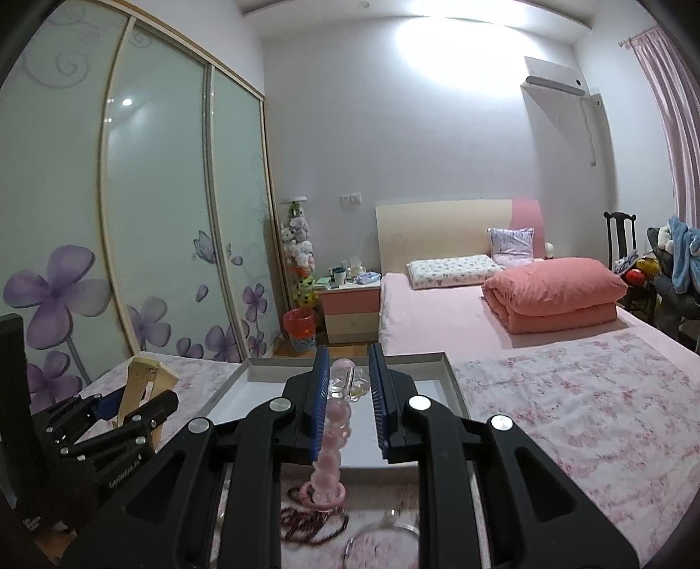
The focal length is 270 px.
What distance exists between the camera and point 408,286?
1.826 metres

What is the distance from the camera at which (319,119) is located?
6.674 feet

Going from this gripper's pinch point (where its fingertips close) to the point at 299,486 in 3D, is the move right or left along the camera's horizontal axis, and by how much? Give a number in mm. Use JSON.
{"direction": "left", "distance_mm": 52}

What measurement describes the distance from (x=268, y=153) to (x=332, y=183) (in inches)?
26.69

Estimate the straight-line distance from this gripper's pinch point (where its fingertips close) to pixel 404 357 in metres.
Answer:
0.283

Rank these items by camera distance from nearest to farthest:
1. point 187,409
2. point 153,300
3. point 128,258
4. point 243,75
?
point 187,409 → point 128,258 → point 153,300 → point 243,75

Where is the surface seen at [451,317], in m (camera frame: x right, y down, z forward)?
(0.512, 0.170, 1.288)

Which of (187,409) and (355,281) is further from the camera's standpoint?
(355,281)

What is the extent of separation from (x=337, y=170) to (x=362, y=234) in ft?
1.931

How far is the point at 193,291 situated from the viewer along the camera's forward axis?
1264 millimetres

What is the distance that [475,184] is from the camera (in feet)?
6.481

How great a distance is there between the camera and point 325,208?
7.278 ft

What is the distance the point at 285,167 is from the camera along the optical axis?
217.8 centimetres

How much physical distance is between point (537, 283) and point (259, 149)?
2222 mm

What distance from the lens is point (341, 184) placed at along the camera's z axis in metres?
2.151

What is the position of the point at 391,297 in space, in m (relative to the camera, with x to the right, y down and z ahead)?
(0.260, 0.085, 1.688)

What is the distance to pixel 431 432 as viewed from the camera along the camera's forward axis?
6.2cm

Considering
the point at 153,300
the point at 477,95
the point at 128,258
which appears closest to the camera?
the point at 128,258

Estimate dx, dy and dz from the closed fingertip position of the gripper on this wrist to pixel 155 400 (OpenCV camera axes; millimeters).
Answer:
(-136, 44, 9)

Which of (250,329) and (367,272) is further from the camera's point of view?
(367,272)

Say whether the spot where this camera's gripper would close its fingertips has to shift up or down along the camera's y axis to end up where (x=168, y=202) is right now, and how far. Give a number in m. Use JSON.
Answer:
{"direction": "up", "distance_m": 0.440}

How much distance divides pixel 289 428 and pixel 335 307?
1971 mm

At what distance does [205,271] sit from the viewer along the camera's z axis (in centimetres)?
138.1

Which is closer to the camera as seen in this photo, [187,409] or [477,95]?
[187,409]

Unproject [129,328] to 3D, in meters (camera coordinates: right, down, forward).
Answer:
(-0.845, 0.171, 0.767)

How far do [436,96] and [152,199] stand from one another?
2246mm

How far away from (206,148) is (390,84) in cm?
162.1
